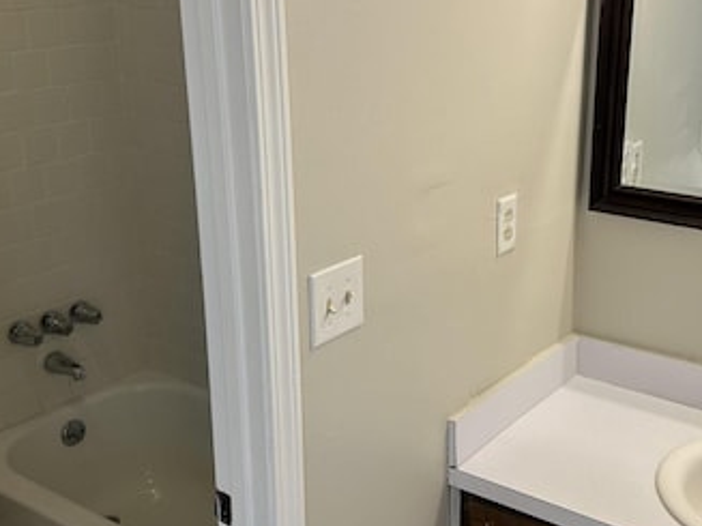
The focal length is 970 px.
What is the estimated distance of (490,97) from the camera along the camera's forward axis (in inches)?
67.0

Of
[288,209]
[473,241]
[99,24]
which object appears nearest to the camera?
[288,209]

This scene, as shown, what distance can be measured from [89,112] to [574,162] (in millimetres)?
1540

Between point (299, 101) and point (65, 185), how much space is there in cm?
176

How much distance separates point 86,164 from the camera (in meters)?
2.95

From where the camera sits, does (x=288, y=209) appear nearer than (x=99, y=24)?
Yes

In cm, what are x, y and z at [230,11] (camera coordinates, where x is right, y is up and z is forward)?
(-15, 32, 124)

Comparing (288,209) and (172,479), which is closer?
(288,209)

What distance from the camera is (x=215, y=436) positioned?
1496 millimetres

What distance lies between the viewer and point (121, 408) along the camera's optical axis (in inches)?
125

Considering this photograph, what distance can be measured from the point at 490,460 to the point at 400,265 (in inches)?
19.3

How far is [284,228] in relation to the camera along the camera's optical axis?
1.34m

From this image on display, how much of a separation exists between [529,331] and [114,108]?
156cm

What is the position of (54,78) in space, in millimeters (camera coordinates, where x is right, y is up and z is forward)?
(-820, 518, 2805)

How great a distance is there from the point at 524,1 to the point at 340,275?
0.65 metres

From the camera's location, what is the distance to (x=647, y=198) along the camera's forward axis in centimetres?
194

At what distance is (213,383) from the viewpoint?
1.44 m

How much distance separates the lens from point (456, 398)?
5.95 ft

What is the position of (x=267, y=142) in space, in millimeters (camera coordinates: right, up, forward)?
(-108, 158, 1282)

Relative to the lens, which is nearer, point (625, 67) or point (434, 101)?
point (434, 101)

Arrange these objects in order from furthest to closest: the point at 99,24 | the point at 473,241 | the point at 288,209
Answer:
the point at 99,24 → the point at 473,241 → the point at 288,209

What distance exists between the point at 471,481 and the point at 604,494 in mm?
248

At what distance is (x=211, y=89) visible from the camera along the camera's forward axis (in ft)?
4.22
